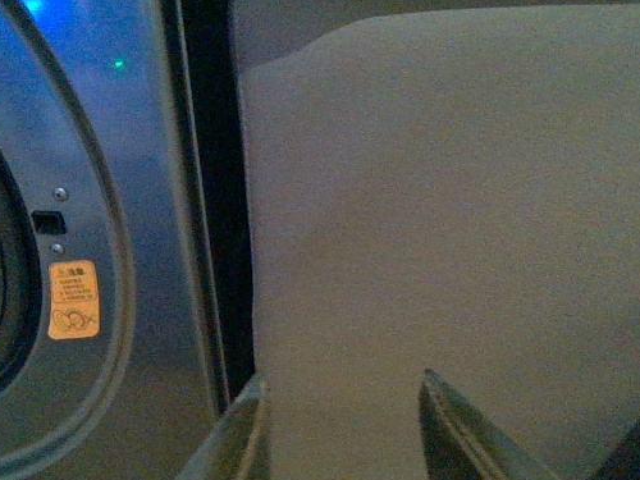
larger camera distance pixel (x=351, y=94) or pixel (x=341, y=266): pixel (x=341, y=266)
viewer distance to pixel (x=639, y=442): 369 millimetres
pixel (x=334, y=215) observed depth: 295 millimetres
depth of pixel (x=510, y=21): 248 millimetres
estimated 3D distance, pixel (x=639, y=442) to pixel (x=334, y=215): 283 millimetres
